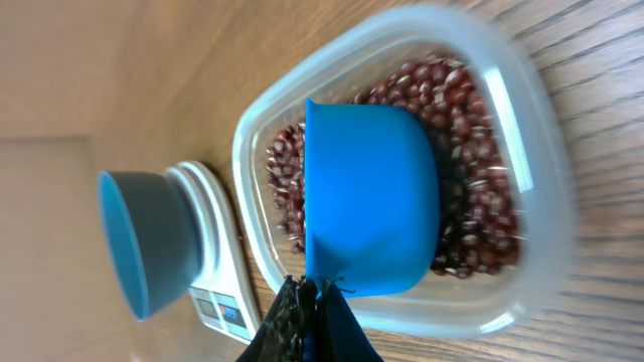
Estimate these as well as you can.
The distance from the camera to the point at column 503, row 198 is 4.6 inches.
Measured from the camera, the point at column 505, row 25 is 5.7 inches away.
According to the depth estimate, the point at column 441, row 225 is 5.4 inches from the camera.
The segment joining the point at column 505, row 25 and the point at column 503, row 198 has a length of 3.2 inches.
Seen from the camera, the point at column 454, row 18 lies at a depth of 3.7 inches.
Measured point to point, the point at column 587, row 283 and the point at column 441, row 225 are 2.7 inches apart.
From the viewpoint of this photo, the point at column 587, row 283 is 5.5 inches away.
